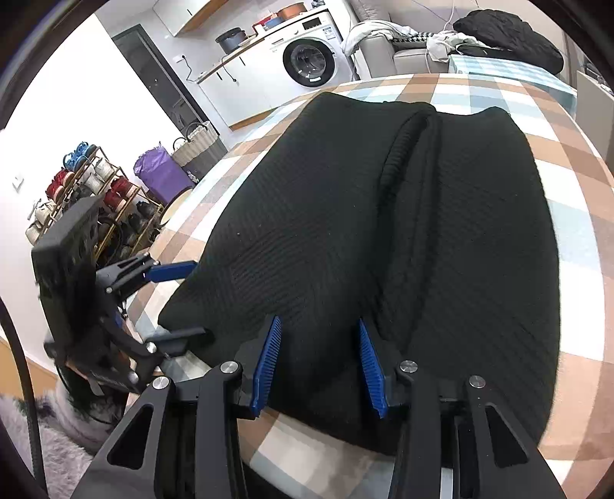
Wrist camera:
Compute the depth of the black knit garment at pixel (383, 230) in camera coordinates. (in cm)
Around 15.3 centimetres.

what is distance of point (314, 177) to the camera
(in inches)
7.6 inches or so.

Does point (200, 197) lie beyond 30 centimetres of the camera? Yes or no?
yes

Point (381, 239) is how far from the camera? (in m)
I'd estimate 0.149 metres.

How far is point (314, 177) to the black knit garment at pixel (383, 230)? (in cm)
About 8.2 centimetres, straight-line.

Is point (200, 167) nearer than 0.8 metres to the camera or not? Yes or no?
no

